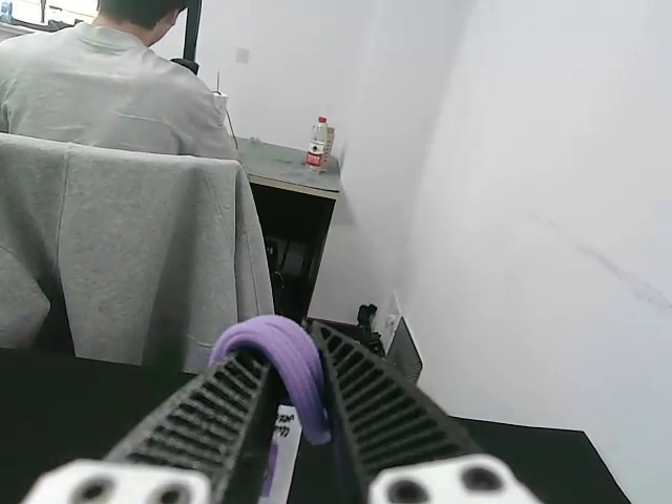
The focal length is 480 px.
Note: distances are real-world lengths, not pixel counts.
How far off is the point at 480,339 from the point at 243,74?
4.704ft

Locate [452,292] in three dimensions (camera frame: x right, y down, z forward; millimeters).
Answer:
(325, 118, 1253)

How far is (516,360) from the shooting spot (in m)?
0.91

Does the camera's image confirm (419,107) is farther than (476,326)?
Yes

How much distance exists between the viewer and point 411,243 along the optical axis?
1.68 metres

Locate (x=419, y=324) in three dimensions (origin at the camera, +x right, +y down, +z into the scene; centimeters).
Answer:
(27.3, 23.3, 143.0)

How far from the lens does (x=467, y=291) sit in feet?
3.82

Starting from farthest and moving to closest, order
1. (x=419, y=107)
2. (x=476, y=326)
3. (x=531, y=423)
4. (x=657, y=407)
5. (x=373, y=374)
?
(x=419, y=107), (x=476, y=326), (x=531, y=423), (x=657, y=407), (x=373, y=374)

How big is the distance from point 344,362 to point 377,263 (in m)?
1.81

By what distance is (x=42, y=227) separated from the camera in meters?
0.73

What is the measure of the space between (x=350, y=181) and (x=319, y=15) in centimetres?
63.8

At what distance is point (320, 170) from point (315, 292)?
1.673ft

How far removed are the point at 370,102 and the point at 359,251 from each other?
0.57 meters

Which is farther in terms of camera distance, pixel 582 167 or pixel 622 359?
pixel 582 167

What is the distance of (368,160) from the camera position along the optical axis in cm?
180.6

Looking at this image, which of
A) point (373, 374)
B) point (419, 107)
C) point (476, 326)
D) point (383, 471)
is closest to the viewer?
point (383, 471)

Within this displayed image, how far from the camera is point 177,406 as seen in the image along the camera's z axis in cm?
9.5

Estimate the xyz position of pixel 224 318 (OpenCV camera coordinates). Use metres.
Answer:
(-0.183, 0.124, 0.829)

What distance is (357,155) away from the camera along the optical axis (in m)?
1.81

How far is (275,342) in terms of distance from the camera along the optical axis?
114 millimetres

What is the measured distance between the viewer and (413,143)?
1758 mm

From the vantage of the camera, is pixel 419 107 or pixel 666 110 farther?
pixel 419 107

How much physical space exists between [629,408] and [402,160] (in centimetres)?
127.6
